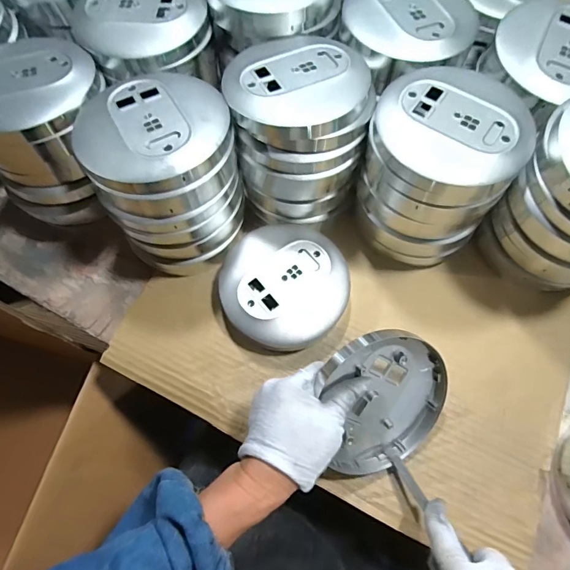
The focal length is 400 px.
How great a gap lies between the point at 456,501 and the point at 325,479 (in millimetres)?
122

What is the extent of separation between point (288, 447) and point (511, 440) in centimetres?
23.9

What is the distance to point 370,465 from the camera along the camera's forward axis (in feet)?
1.236

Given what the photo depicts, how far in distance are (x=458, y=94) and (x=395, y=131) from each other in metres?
0.066

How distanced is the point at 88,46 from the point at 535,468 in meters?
0.597

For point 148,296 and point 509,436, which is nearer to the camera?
point 509,436

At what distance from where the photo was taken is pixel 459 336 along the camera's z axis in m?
0.424

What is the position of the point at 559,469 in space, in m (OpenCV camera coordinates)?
(0.257, 0.173, 0.375)

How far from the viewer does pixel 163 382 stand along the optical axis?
42.2 cm

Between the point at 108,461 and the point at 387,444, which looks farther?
the point at 108,461

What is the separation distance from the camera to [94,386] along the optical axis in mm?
496

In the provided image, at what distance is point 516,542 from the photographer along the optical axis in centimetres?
35.3

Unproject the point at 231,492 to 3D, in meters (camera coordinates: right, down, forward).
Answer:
(-0.039, 0.152, 0.293)

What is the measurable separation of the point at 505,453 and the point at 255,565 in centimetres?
26.5

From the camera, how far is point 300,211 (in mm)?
457

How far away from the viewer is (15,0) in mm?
445

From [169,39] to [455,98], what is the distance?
285 mm

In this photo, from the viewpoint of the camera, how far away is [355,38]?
15.85 inches

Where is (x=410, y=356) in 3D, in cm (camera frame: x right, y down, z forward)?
(11.6, 6.6, 36.9)

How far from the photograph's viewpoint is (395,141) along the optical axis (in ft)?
1.146

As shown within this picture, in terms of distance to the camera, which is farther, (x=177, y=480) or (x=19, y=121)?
(x=19, y=121)

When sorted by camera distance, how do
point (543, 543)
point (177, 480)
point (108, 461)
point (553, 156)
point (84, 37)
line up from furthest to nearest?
1. point (108, 461)
2. point (84, 37)
3. point (543, 543)
4. point (553, 156)
5. point (177, 480)

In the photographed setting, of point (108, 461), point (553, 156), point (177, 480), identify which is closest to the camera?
point (177, 480)
